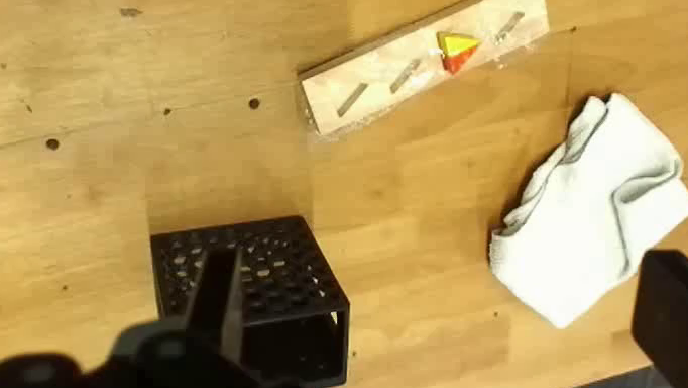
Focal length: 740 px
Query: the surface at (104, 179) or the crumpled white cloth at pixel (585, 219) nearer to camera
Result: The surface at (104, 179).
Query: If you measured straight from the pale wooden strip at pixel (379, 81) to the crumpled white cloth at pixel (585, 219) with a ruler, what would you get?
Result: 0.285m.
Query: Which would the camera see as farther away: the surface at (33, 59) or the surface at (529, 265)?
Result: The surface at (529, 265).
Query: Which object, the pale wooden strip at pixel (379, 81) or the surface at (626, 333), has more distance to the camera?
Result: The surface at (626, 333).
Query: Ranking the surface at (283, 89) and the surface at (653, 293) by distance from the camera, which comes out farther?
Result: The surface at (283, 89).
Query: Please estimate how far the surface at (8, 336) lies from the surface at (653, 293).
Result: 0.592m.
Query: What's the camera's distance to the surface at (8, 336)?
Result: 0.623m.
